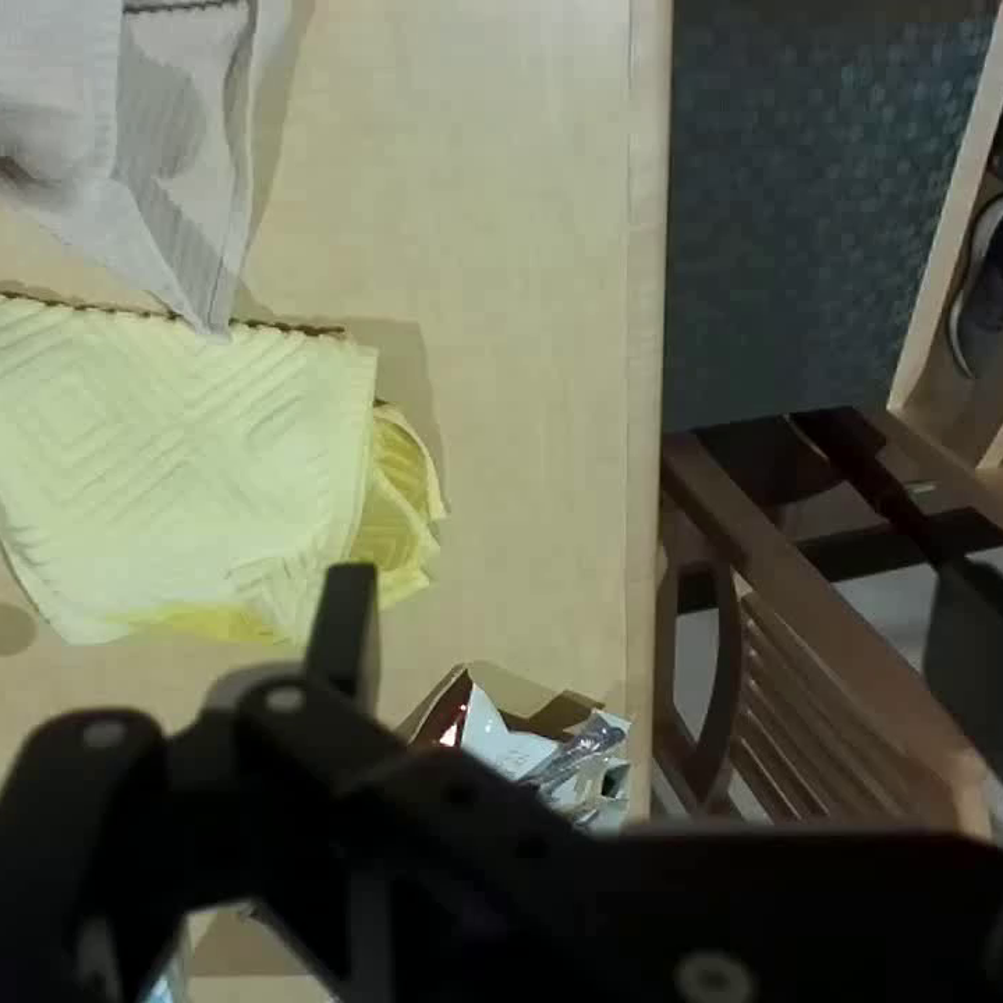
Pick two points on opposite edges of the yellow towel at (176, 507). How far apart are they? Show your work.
Physical size ≈ 15.7 cm
Opposite edges: (162, 625), (197, 336)
Size in the image = sqrt((197 - 162)^2 + (625 - 336)^2) = 291 px
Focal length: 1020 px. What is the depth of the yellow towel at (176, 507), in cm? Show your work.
Distance = focal length * physical size / size in the image = 1020 * 15.7 / 291 = 55.0 cm
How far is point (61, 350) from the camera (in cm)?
48.8
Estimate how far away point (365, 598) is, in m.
0.144
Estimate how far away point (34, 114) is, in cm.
41.8
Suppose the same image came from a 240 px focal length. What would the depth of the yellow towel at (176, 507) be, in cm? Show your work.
Distance = focal length * physical size / size in the image = 240 * 15.7 / 291 = 12.9 cm
